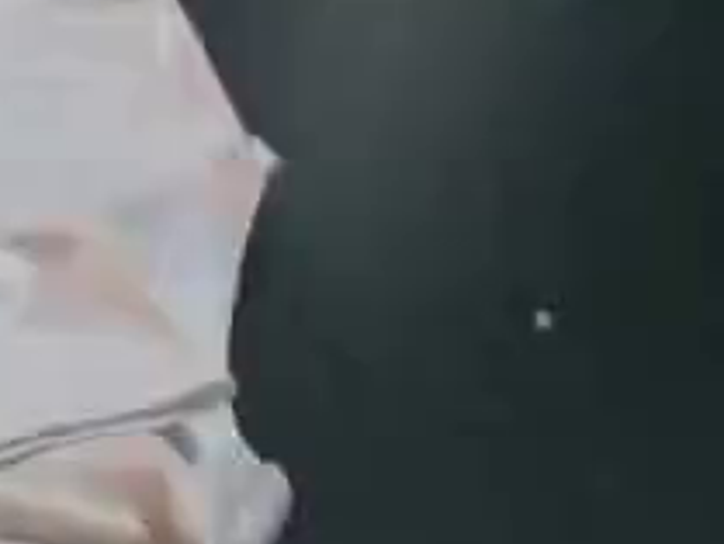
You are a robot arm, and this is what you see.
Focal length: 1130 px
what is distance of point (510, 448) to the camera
Looks like 12.0 inches.
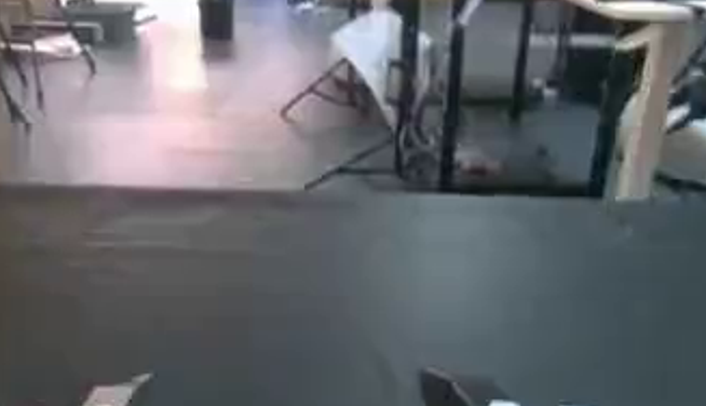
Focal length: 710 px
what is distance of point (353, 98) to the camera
Looks like 145.2 inches.
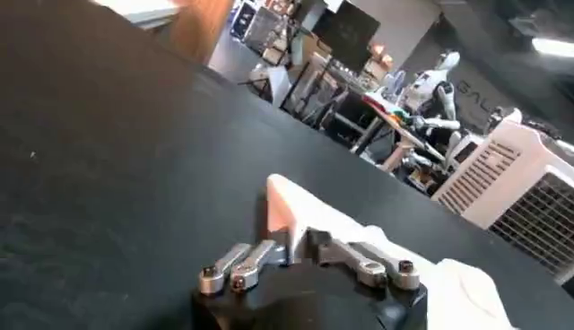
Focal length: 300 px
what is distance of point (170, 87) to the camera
Looks like 14.7 inches.
